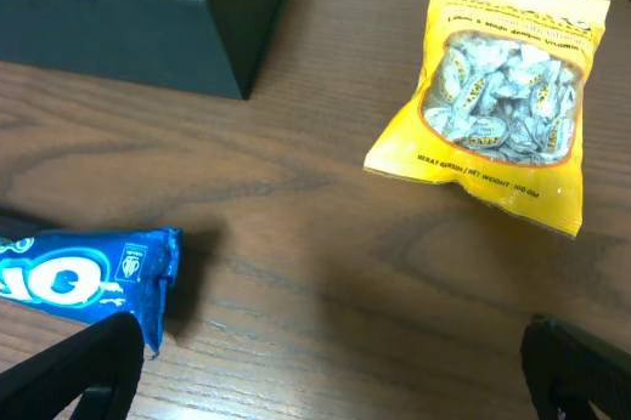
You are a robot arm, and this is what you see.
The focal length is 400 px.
Which way do you tap the yellow packet at pixel <483, 132>, left or right in this view, to close the gap between it and the Oreo packet at pixel <85, 276>?
left
Scrolling through this picture from its upper end, which of the yellow packet at pixel <483, 132> or the Oreo packet at pixel <85, 276> do you come across first?
the yellow packet
If the photo were cut along a vertical line running between the yellow packet at pixel <483, 132> and the Oreo packet at pixel <85, 276>, which piece would hold the Oreo packet at pixel <85, 276>, the right or left one?
left
